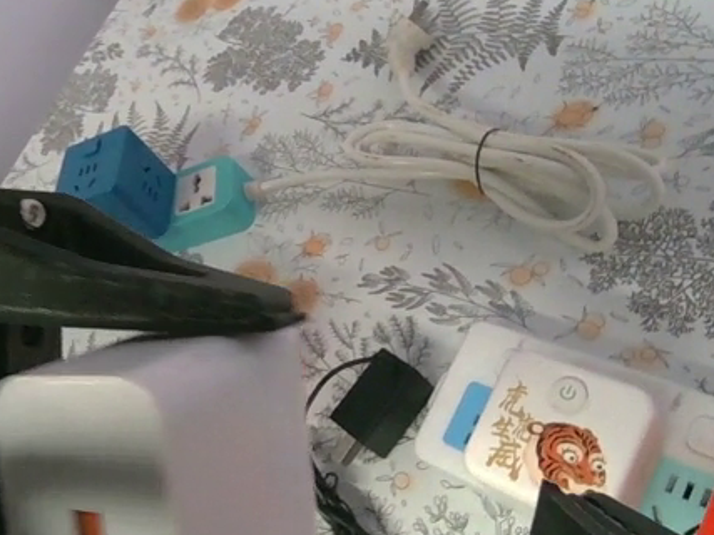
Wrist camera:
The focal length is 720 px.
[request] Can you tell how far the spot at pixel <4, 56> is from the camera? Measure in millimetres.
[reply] 690
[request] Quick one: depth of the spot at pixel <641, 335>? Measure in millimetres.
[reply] 381
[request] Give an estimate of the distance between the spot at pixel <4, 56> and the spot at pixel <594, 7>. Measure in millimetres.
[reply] 549
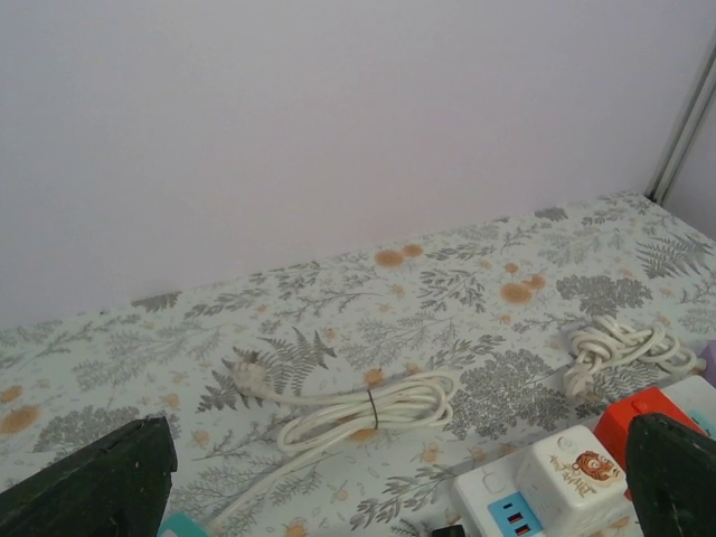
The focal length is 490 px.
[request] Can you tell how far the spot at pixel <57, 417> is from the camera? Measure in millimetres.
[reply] 491
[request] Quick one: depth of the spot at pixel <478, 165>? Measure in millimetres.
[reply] 683
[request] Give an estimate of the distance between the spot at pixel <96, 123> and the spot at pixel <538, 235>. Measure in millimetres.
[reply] 597
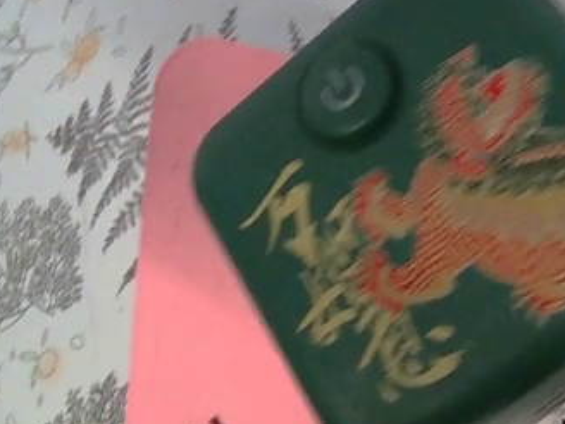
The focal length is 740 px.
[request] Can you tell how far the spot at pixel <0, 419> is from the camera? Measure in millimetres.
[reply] 267
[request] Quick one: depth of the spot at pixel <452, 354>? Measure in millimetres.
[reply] 84
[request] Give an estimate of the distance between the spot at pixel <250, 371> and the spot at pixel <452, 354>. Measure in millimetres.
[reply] 88
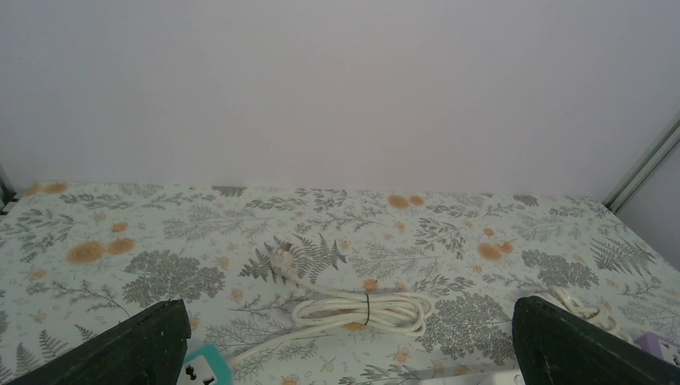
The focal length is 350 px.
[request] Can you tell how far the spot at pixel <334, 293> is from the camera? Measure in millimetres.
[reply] 450
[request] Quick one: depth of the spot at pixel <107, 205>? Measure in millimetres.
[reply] 528
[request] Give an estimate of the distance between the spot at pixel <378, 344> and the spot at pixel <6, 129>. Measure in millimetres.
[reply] 592
